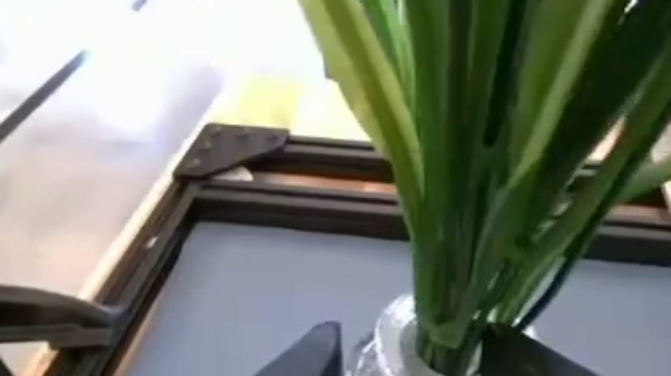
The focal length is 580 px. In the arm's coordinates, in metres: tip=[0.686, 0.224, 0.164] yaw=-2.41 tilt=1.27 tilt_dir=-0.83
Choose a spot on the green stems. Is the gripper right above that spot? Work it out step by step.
Green stems: at (497, 122)
Where the gripper would land: (412, 352)
Offset right in the picture ~ 0.010 m
Offset up in the picture ~ -0.005 m (measured parallel to the ground, though from here the point appears above the landing spot)
Picture right, in the arm's axes = (cos(yaw), sin(yaw)) = (cos(-2.41), sin(-2.41)) = (-0.744, -0.668)
Picture up, in the arm's axes = (-sin(yaw), cos(yaw)) = (0.668, -0.744)
Move = offset right * picture right + offset up * picture up = 0.010 * (-0.744, -0.668) + (-0.005) * (0.668, -0.744) = (-0.011, -0.003) m
New position = tip + move = (0.686, 0.224) + (-0.011, -0.003) = (0.675, 0.221) m
Length of the move = sqrt((-0.011)**2 + (-0.003)**2) = 0.011 m
Lined up (within 0.02 m)? 0.011 < 0.02, so yes
